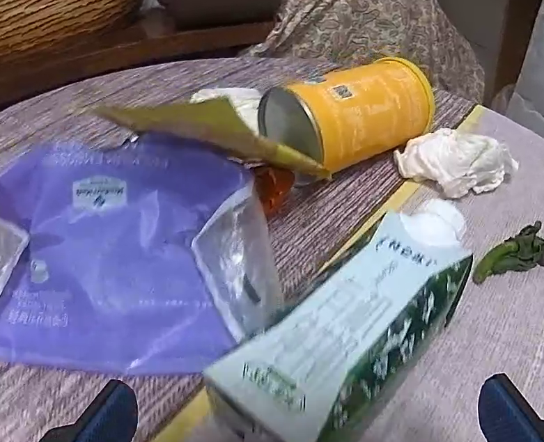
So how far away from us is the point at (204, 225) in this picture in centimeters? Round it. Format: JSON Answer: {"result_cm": 20}
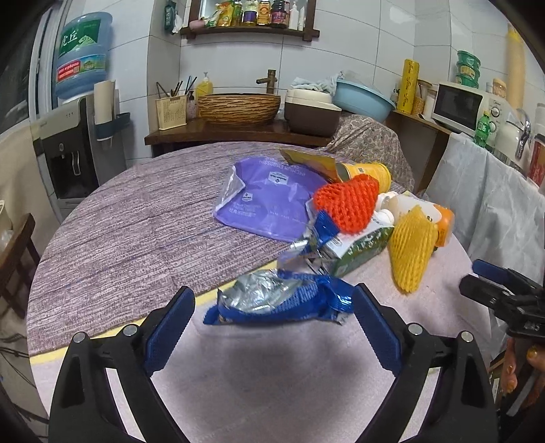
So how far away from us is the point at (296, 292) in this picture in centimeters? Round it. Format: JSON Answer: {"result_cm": 15}
